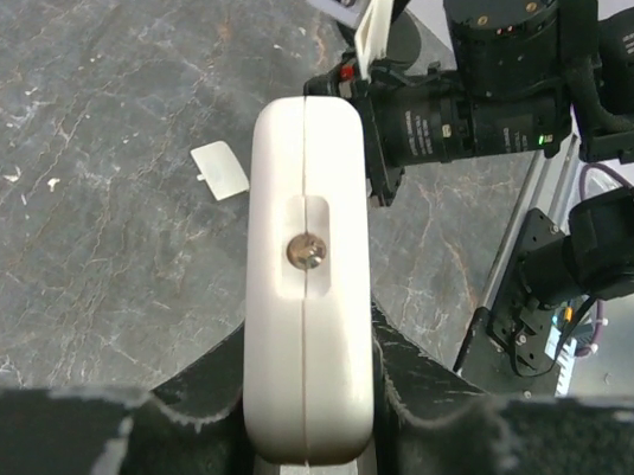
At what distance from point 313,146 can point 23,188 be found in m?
0.343

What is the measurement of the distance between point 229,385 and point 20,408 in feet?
0.143

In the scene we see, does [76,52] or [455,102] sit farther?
[76,52]

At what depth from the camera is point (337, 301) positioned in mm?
67

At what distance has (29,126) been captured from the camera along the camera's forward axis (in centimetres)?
36.9

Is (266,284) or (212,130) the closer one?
(266,284)

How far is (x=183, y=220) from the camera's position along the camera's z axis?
0.398 m

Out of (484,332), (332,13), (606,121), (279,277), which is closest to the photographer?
(279,277)

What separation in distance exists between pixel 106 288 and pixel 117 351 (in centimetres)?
4.4

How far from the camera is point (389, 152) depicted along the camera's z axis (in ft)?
1.090

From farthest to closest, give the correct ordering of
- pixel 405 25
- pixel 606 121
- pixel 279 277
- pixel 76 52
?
1. pixel 405 25
2. pixel 76 52
3. pixel 606 121
4. pixel 279 277

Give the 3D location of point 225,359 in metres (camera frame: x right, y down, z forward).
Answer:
(-0.016, 0.021, 0.088)

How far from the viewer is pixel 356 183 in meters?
0.072

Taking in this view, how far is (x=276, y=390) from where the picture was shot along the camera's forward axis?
0.225 feet

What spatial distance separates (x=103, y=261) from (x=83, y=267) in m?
0.014

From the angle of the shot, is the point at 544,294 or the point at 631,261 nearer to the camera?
the point at 631,261

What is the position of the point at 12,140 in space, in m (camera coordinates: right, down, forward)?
(-0.215, -0.069, 0.360)

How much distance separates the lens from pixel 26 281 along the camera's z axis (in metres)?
0.330

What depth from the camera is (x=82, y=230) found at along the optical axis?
1.178 feet

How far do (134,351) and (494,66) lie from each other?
0.283 meters

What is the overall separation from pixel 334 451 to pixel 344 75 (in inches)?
10.74

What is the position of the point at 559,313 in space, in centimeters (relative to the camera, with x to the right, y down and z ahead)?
(27.0, 8.4, 56.1)

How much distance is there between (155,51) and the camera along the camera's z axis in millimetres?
448
